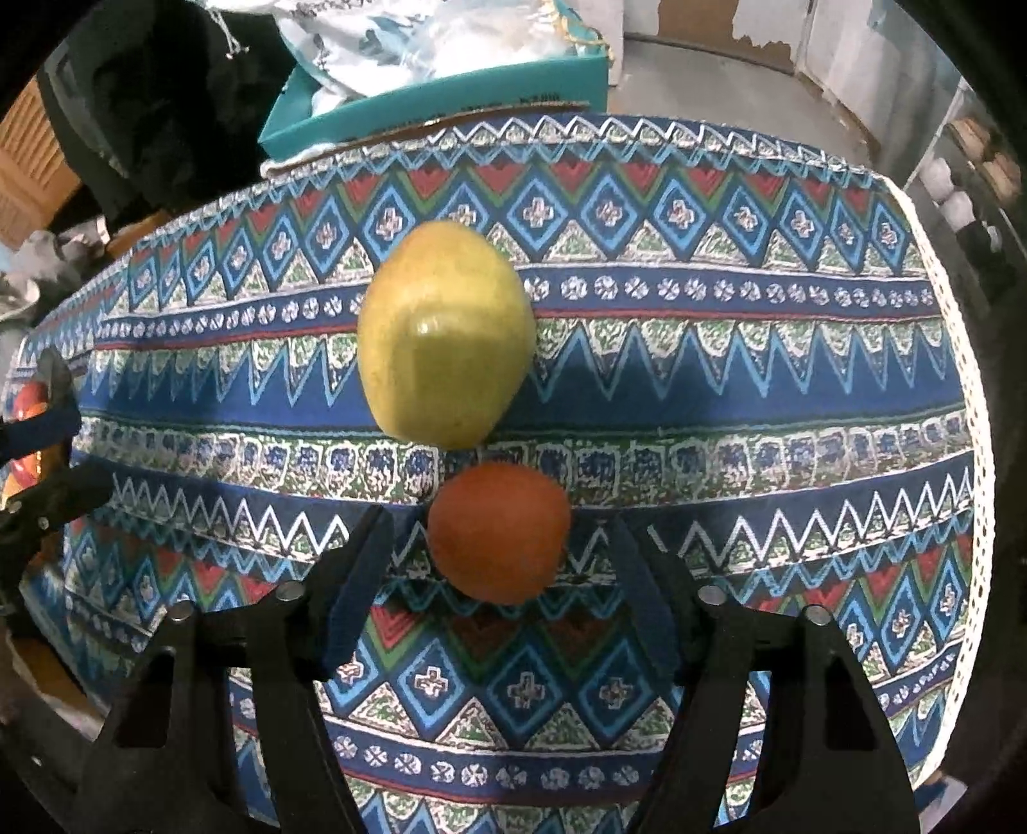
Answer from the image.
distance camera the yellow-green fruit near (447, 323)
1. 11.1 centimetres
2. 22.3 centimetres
1
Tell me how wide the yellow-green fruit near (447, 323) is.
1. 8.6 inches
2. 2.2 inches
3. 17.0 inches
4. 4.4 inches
2
